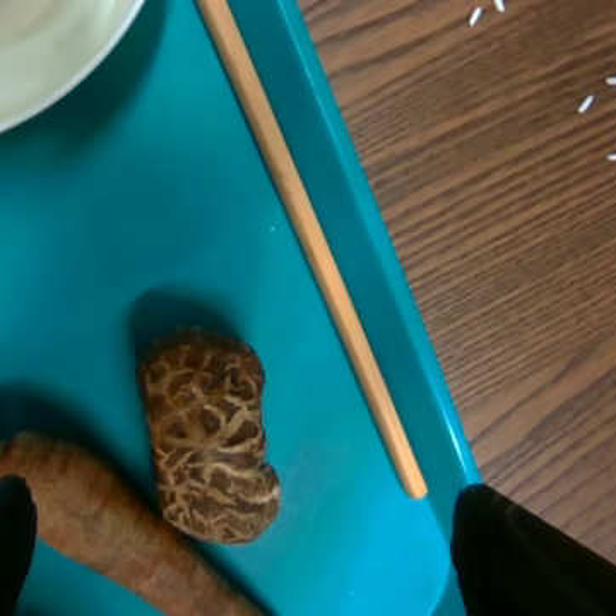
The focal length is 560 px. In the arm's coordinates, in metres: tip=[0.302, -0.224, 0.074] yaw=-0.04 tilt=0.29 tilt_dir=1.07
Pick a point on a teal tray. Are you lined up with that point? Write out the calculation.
Teal tray: pixel (98, 231)
Going straight down, the gripper lands at: (215, 399)
Gap right in the image ≈ -0.032 m
Gap up in the image ≈ 0.042 m
Image right, in the arm's axes = (cos(yaw), sin(yaw)) = (cos(-0.04), sin(-0.04)) = (0.999, -0.040)
Image up, in the arm's axes = (-sin(yaw), cos(yaw)) = (0.040, 0.999)
Move = gap right × image right + gap up × image up = -0.032 × (0.999, -0.040) + 0.042 × (0.040, 0.999) = (-0.030, 0.043) m
Target = tip + move = (0.302, -0.224) + (-0.030, 0.043) = (0.272, -0.181) m
Length of the move = √((-0.030)² + 0.043²) = 0.052 m
Lined up (within 0.02 m)? 0.052 ≥ 0.02, so no
